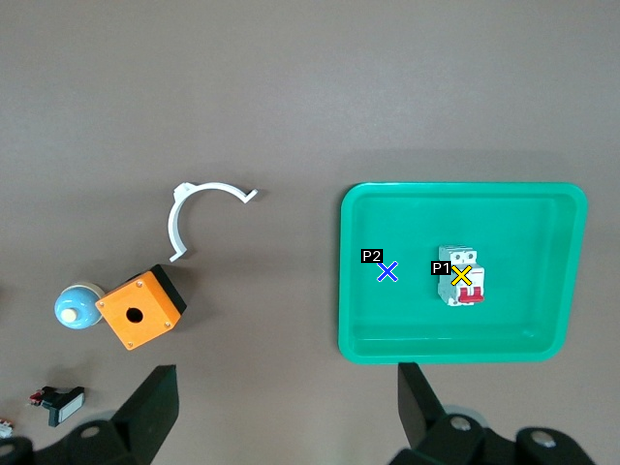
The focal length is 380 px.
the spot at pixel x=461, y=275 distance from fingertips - 0.369 meters
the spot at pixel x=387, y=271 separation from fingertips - 0.394 meters
